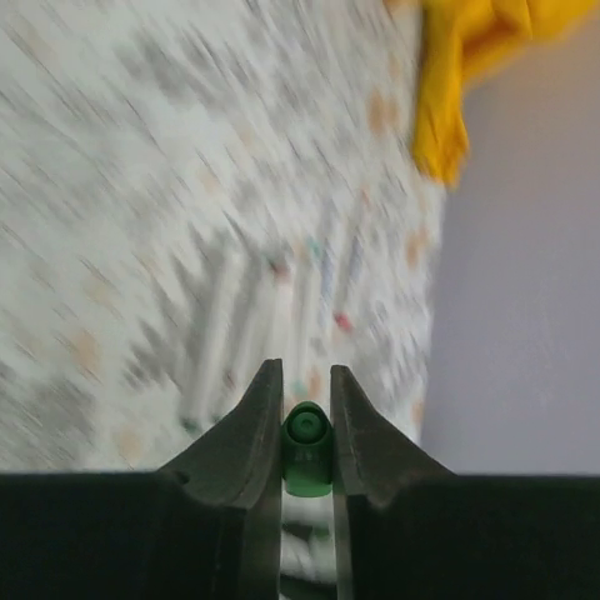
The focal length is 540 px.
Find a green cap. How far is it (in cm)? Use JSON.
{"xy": [308, 428], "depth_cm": 11.6}
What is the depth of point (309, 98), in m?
0.366
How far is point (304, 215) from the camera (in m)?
0.382
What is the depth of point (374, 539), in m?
0.049
